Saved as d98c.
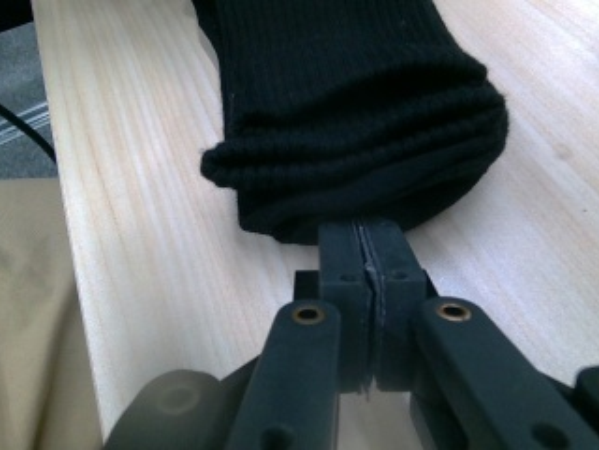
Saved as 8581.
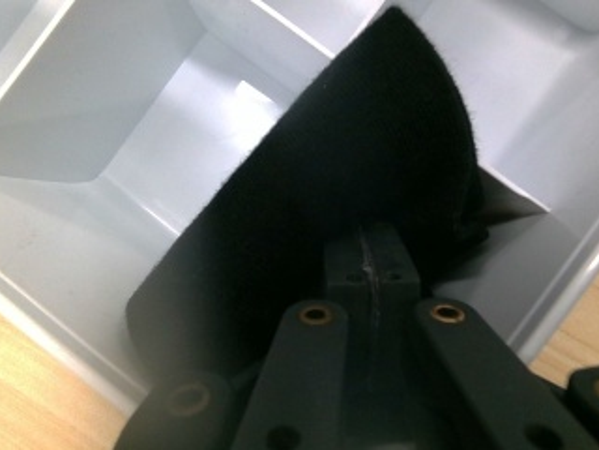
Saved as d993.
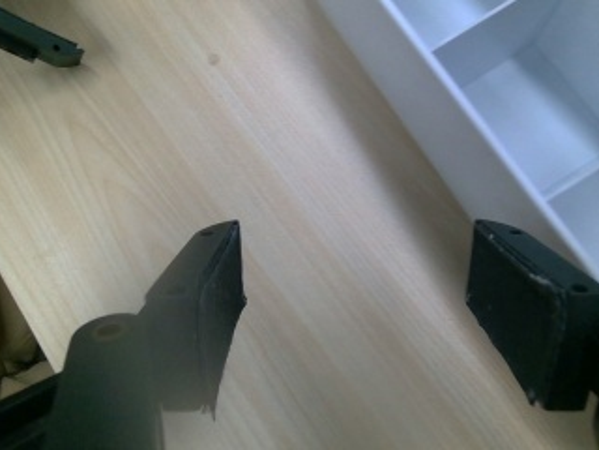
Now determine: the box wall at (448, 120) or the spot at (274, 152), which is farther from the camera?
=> The spot at (274, 152).
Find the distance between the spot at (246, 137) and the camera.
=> 20.0 cm.
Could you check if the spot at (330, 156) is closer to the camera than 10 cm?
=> No.
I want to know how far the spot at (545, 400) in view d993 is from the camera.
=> 7.0 cm.
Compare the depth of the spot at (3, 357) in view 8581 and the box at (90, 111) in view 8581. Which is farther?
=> The spot at (3, 357) in view 8581.
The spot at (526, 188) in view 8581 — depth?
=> 11.0 cm.
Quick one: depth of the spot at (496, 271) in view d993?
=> 8.4 cm.
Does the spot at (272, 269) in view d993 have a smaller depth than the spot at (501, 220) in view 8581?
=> No.
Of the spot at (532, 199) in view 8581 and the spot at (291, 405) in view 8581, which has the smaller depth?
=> The spot at (291, 405) in view 8581.
